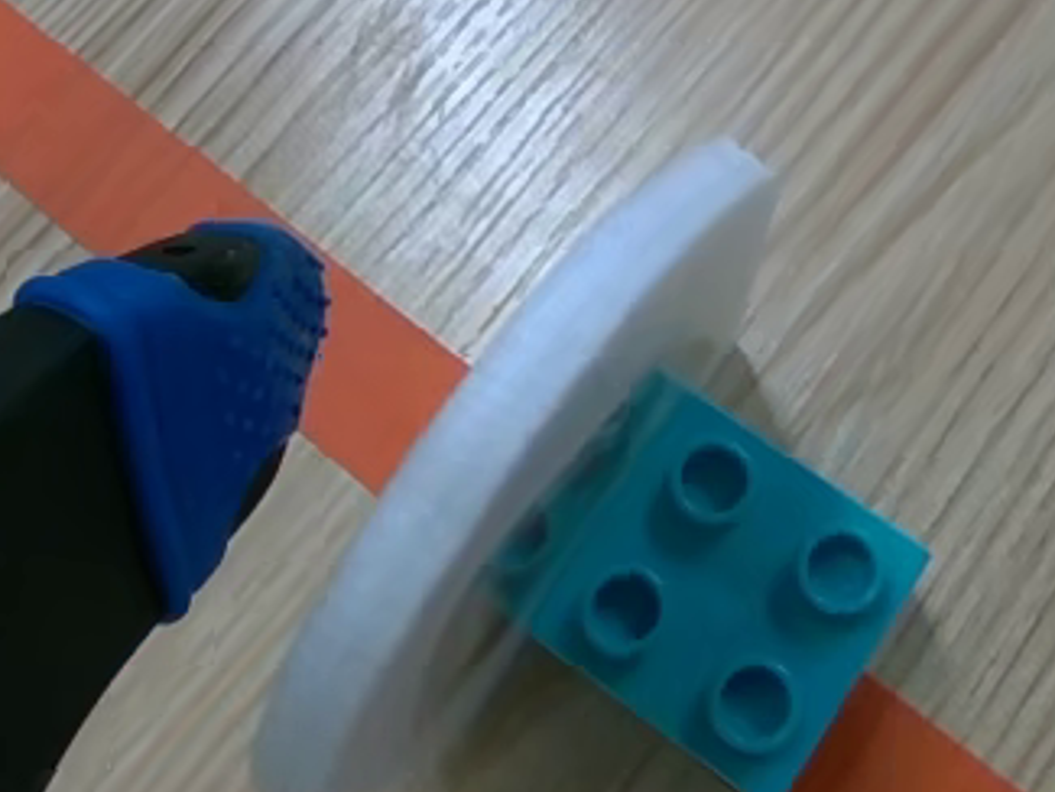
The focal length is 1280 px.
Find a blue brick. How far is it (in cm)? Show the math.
Location: (706, 572)
Edges: (624, 702), (787, 460)
Apparent span = √((787 - 624)² + (702 - 460)²) = 292 px
Physical span ≈ 3.0 cm
Depth = focal length · physical span / apparent span = 1280 · 3.0 / 292 = 13.2 cm
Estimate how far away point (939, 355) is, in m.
0.16
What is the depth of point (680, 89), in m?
0.18
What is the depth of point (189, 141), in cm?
18.0
